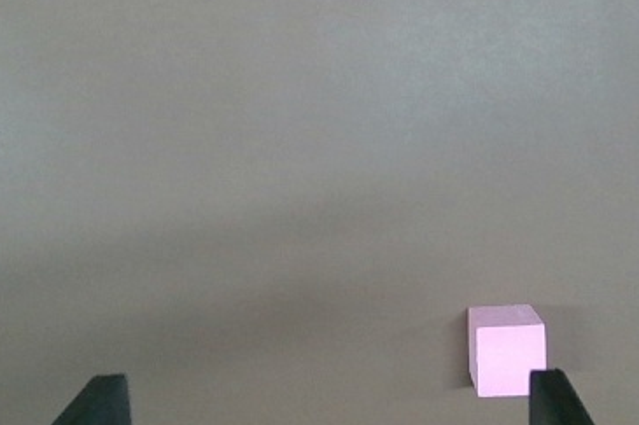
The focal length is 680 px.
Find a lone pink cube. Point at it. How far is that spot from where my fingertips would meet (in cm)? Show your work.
Where the fingertips would meet: pixel (332, 380), depth ≈ 16.4 cm
Lone pink cube: pixel (506, 350), depth ≈ 58.3 cm
Forward = object depth - fingertip depth = 58.3 - 16.4 = 41.9 cm
Right of the fingertips ≈ 12.2 cm
Down from the fingertips ≈ 12.7 cm
Distance = √(forward² + right² + down²) = √(41.9² + 12.2² + 12.7²) = 45.5 cm
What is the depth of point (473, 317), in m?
0.623
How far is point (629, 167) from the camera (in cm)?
63.5
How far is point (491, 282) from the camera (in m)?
0.640
